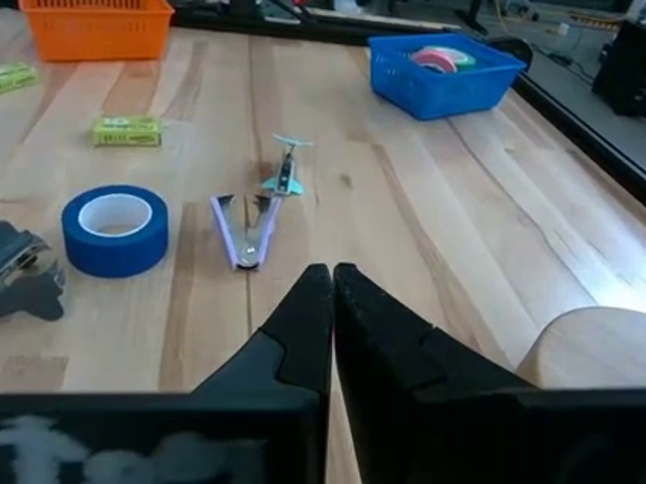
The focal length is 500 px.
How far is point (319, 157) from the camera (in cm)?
43.2
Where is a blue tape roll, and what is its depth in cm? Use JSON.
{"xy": [116, 216], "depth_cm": 29.7}
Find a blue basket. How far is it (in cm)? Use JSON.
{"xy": [434, 95], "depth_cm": 50.9}
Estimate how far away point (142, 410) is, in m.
0.04
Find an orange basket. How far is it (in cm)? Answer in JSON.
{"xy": [89, 25], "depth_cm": 51.3}
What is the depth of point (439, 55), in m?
0.53
